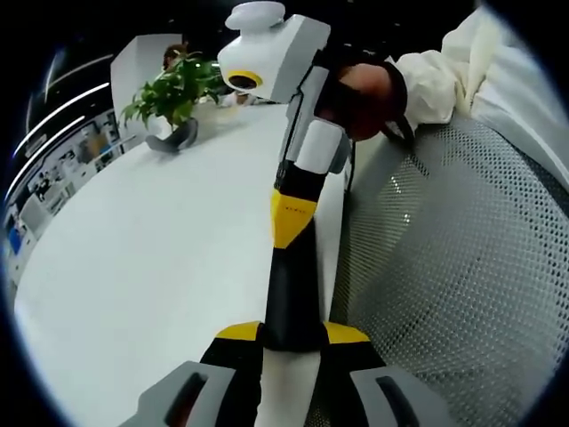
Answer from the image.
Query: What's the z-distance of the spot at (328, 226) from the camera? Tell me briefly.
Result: Close to 19.9 cm.
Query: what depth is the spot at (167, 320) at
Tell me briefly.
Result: The camera is 11.7 cm from the spot at (167, 320).
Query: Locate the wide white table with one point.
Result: (134, 249)
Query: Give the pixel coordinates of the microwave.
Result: There isn't a microwave in this view.
